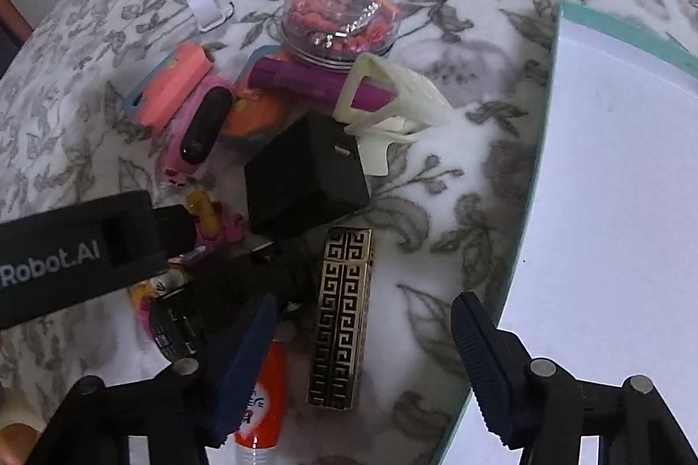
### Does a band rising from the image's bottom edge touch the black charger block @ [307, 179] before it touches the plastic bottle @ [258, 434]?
no

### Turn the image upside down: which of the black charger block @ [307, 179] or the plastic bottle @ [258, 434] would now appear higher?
the plastic bottle

